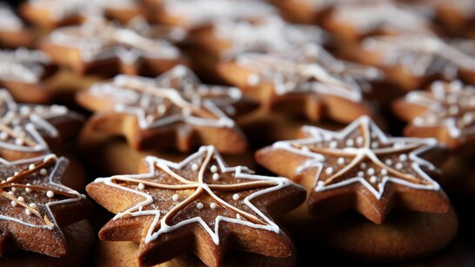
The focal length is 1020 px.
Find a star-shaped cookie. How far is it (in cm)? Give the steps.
Location: (197, 209)
Edges: (89, 193), (297, 205)
Size in pixels = sqrt((297 - 89)^2 + (205 - 193)^2) = 208 px
Physical size ≈ 6.4 cm
Depth = focal length * physical size / size in pixels = 1020 * 6.4 / 208 = 31.4 cm
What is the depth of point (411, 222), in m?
0.346
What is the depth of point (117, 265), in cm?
31.7
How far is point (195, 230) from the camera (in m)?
0.303
